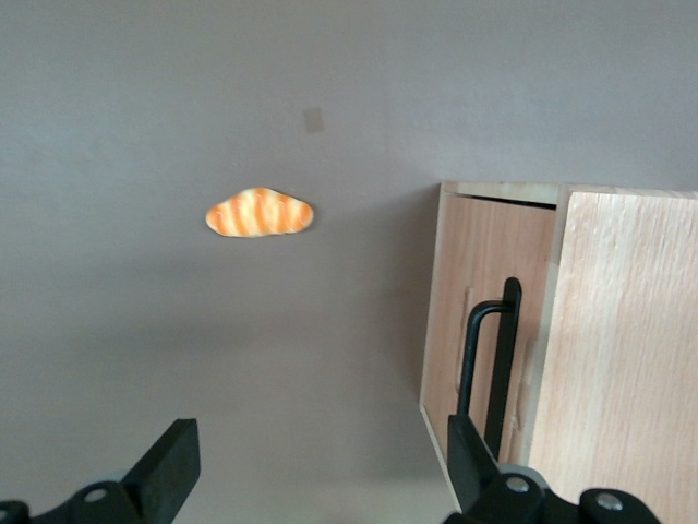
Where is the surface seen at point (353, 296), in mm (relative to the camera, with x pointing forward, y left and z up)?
(602, -2, -40)

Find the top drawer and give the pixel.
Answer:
(479, 295)

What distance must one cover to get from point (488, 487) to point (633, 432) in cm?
25.6

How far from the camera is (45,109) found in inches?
21.02

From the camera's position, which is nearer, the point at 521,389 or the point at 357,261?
the point at 521,389

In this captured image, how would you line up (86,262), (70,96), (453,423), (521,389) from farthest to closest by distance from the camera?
(86,262) > (70,96) > (521,389) > (453,423)

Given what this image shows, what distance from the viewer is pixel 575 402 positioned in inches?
11.26

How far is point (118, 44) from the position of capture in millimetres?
523

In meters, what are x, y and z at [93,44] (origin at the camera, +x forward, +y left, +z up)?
(0.522, 0.322, 0.278)

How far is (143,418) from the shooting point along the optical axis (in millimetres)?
622

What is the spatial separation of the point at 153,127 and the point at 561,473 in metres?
0.577

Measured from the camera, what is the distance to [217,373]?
2.013 ft

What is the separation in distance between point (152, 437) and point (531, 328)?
22.67 inches

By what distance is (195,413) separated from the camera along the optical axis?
2.048 feet

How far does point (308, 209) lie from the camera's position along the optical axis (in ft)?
1.826

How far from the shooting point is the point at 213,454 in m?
0.639

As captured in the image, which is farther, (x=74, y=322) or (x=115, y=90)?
(x=74, y=322)

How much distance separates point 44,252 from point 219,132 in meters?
0.290
